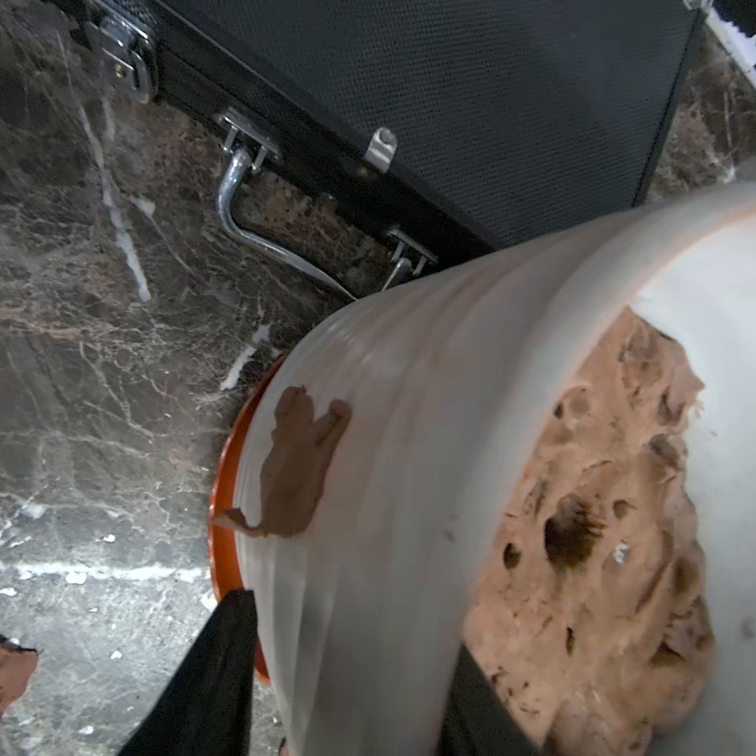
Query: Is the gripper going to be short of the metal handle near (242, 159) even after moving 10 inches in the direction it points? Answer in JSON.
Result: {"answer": false}
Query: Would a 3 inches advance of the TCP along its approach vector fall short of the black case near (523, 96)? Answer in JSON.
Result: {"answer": true}
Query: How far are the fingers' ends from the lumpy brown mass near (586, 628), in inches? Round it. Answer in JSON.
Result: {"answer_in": 4}
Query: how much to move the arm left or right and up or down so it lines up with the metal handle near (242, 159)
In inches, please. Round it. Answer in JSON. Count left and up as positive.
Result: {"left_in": 1, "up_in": 3}
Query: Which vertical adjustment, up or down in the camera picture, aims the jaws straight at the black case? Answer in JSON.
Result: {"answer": "up"}
